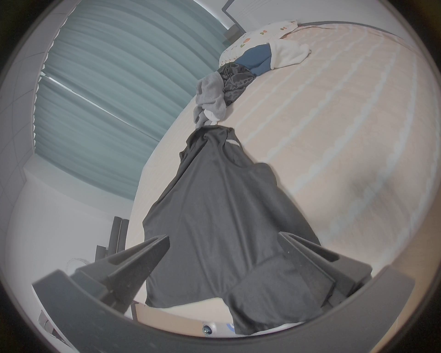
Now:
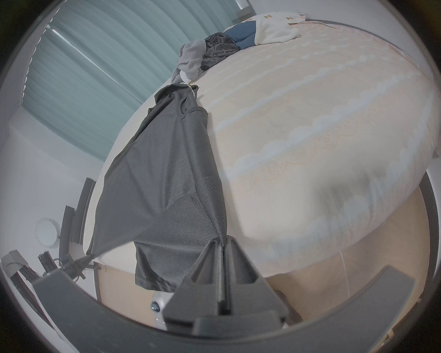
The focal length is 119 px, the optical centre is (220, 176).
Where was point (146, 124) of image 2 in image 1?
[183, 170]
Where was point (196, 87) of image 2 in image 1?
[231, 129]
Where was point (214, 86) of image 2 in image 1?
[259, 130]
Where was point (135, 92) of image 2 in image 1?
[149, 130]
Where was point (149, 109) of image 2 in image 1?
[181, 154]
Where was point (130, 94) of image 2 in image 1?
[144, 133]
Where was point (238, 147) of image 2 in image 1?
[325, 210]
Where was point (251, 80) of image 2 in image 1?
[302, 123]
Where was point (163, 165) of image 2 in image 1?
[243, 229]
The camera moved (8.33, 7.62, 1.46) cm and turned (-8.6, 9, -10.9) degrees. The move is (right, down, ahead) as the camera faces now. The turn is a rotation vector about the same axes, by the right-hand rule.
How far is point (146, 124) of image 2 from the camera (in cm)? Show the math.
In image 1: (183, 170)
Lens distortion: too large to triangulate
Depth ~ 34.5 cm
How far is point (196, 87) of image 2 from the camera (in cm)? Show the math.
In image 1: (231, 129)
Lens distortion: too large to triangulate
Depth ~ 27.8 cm
